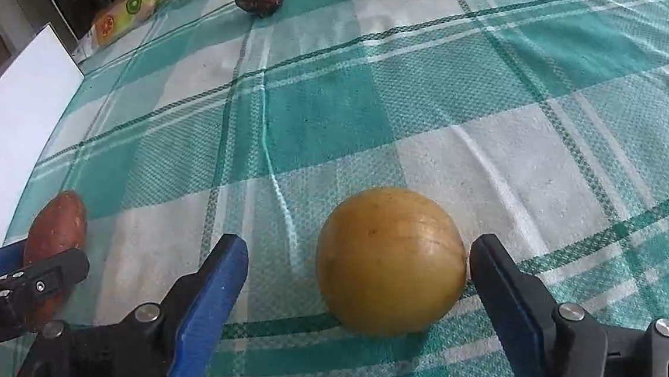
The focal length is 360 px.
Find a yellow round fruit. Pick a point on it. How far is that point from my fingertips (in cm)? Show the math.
Where the fingertips would meet: pixel (360, 243), depth ≈ 12.9 cm
Yellow round fruit: pixel (391, 260), depth ≈ 9.4 cm
Ahead = object depth - fingertip depth = 9.4 - 12.9 = -3.5 cm
Right of the fingertips ≈ 0.8 cm
Down from the fingertips ≈ -0.5 cm
Total distance = √(ahead² + right² + down²) = √((-3.5)² + 0.8² + (-0.5)²) = 3.6 cm
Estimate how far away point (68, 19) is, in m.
2.42
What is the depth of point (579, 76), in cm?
16.8
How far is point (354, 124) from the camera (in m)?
0.19
